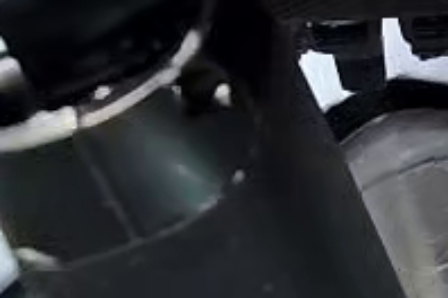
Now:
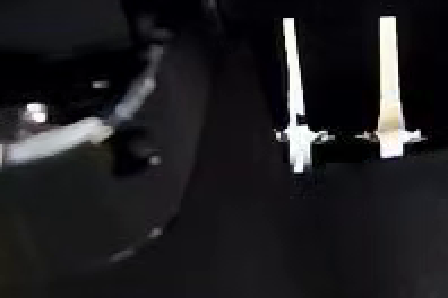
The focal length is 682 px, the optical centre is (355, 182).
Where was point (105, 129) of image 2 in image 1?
moved
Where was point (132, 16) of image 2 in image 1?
on the gripper
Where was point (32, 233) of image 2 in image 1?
on the gripper
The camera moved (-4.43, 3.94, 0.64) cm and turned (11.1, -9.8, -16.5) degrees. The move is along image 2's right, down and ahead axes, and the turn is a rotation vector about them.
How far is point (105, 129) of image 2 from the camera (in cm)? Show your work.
In image 1: it moved, so can't triangulate
Depth by eye ≈ 5.5 cm
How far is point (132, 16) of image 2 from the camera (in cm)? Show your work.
In image 1: it moves with the camera, so can't triangulate
Depth by eye ≈ 6.2 cm
